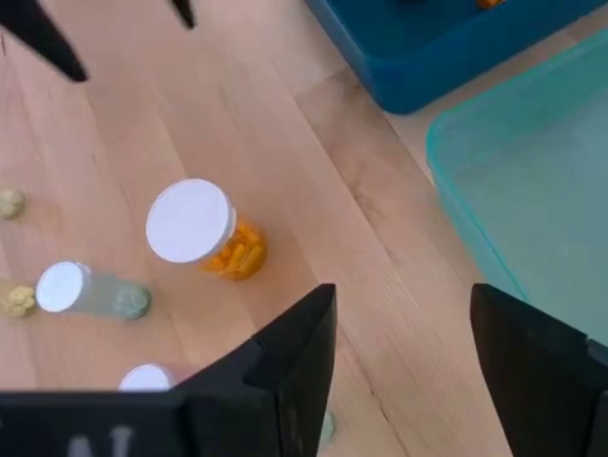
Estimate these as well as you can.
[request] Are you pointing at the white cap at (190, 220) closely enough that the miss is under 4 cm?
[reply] no
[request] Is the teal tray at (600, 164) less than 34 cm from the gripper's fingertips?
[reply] yes
